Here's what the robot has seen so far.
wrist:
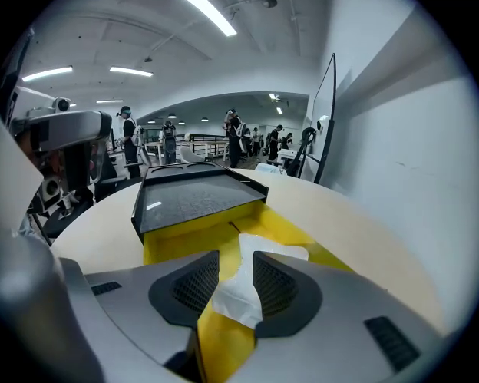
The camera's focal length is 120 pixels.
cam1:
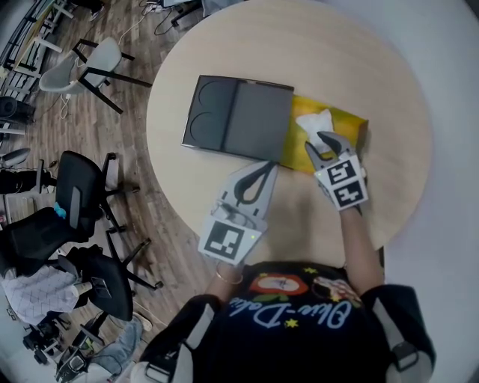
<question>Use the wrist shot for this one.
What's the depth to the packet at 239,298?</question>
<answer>Maybe 99 mm.</answer>
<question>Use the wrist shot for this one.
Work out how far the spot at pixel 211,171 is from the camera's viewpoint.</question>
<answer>Estimated at 280 mm.</answer>
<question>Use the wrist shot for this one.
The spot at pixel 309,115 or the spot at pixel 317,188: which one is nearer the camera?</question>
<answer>Looks like the spot at pixel 317,188.</answer>
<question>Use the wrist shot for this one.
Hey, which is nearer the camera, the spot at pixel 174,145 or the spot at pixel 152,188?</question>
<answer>It looks like the spot at pixel 152,188 is nearer.</answer>
